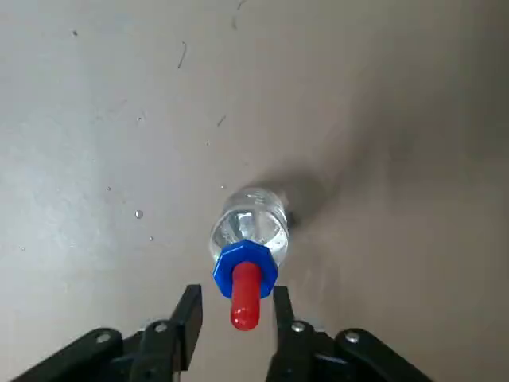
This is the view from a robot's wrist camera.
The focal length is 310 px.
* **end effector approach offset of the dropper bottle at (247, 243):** 2.1 centimetres
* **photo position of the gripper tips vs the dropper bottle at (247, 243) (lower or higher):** lower
